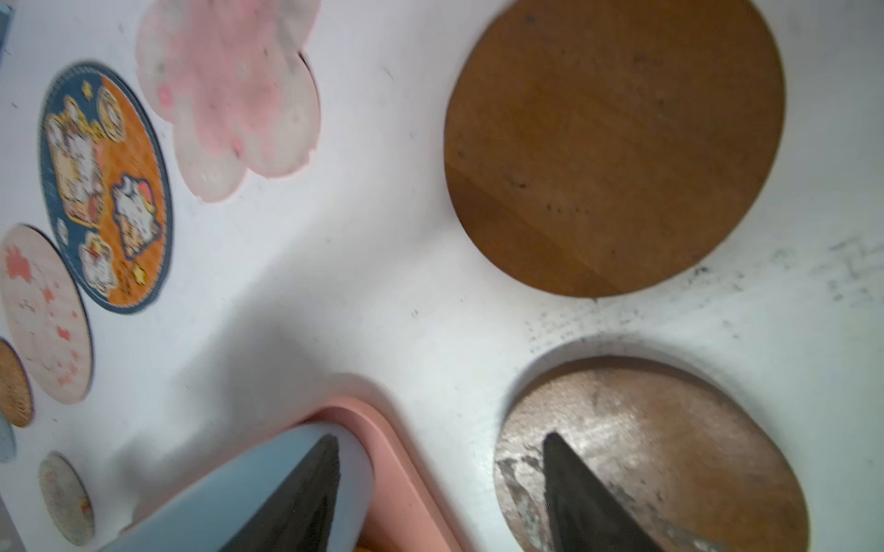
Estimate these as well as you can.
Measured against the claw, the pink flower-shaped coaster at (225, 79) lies left.
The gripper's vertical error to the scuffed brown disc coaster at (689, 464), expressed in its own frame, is 3 cm down.
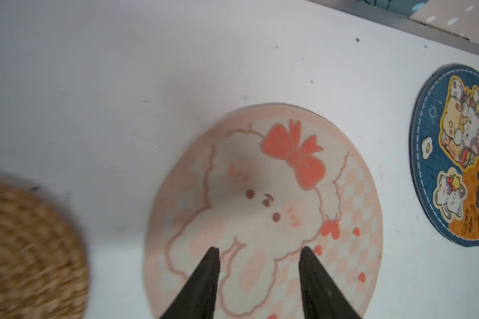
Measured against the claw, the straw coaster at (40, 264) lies left.
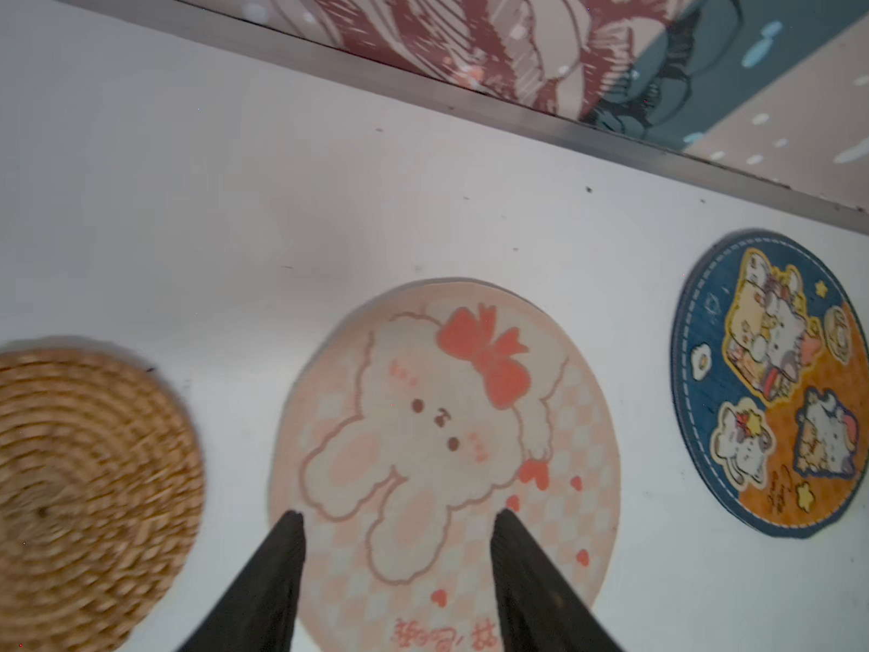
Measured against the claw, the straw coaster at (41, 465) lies left.
